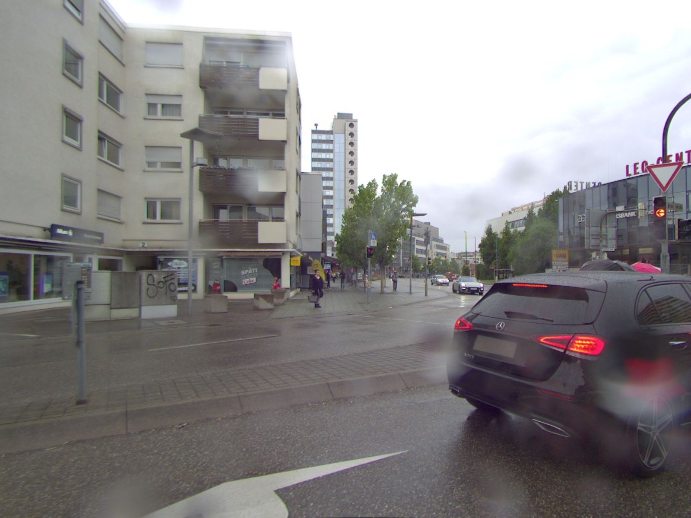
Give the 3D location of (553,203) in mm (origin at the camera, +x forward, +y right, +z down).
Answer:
(60054, 30126, -7749)

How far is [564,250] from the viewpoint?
60.2 meters

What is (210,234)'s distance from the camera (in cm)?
2356

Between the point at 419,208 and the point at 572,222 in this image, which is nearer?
the point at 419,208

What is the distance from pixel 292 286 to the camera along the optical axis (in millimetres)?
28761

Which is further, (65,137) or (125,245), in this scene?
(125,245)

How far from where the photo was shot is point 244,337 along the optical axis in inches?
936

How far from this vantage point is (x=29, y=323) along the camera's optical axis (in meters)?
11.1

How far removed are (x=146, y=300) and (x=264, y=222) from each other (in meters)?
10.3

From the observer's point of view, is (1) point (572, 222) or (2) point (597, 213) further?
(1) point (572, 222)

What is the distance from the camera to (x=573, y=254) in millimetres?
68142

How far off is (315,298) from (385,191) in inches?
660

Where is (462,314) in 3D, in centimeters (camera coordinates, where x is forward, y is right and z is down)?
(373, 104, 47)

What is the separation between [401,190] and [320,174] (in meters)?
7.02

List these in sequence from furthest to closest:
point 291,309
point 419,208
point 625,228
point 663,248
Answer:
1. point 663,248
2. point 419,208
3. point 291,309
4. point 625,228

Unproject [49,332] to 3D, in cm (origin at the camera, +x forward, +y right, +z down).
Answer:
(998, -665, 160)

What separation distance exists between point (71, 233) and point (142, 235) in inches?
184

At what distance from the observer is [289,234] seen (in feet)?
83.9

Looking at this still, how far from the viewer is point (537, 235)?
66.1 m

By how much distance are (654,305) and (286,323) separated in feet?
71.3

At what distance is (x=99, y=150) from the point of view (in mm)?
21969

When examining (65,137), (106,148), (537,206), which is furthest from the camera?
(537,206)

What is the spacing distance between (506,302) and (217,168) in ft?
73.6
